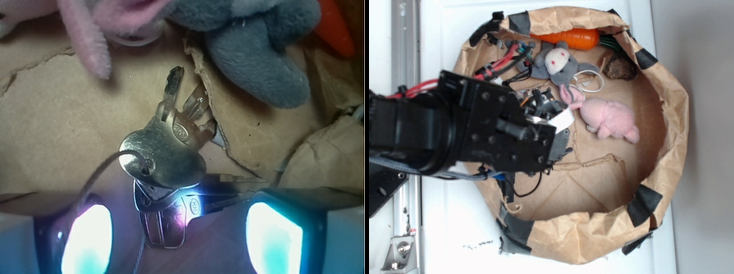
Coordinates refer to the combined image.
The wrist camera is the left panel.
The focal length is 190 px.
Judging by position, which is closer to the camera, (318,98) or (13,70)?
(13,70)

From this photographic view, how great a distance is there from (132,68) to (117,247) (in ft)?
0.23

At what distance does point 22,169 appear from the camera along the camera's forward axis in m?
0.06

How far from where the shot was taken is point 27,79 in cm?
6.4

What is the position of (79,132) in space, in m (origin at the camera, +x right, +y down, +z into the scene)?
(-0.034, -0.003, 0.068)

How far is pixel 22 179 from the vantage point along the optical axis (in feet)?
0.20

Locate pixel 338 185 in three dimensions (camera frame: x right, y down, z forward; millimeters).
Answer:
(71, 20, 75)

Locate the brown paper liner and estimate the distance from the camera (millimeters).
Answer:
(51, 131), 65 millimeters

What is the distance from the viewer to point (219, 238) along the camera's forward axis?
0.265ft

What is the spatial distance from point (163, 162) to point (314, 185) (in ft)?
0.22

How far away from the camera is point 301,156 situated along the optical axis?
84 mm

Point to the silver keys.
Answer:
(171, 165)

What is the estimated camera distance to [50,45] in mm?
67

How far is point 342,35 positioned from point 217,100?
6.3 centimetres

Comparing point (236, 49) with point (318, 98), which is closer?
point (236, 49)

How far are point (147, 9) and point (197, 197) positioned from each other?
0.07 m

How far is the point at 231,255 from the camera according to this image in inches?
3.20

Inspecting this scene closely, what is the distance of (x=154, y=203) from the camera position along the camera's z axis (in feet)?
0.24

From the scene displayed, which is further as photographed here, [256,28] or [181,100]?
[181,100]
